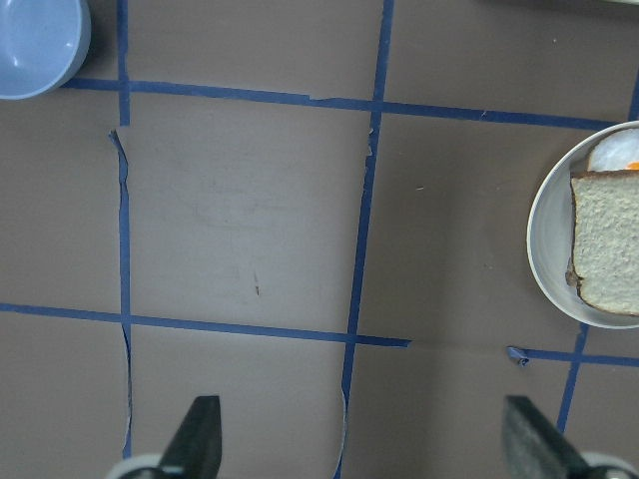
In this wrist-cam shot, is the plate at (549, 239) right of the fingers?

yes

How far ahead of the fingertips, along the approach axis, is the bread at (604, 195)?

about 25.7 cm

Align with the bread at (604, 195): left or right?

right

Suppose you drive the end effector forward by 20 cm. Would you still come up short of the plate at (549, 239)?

yes

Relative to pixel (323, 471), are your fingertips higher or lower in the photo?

higher

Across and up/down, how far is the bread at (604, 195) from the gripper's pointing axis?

right 23.3 cm; up 7.0 cm

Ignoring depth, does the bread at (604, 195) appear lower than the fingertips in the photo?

no

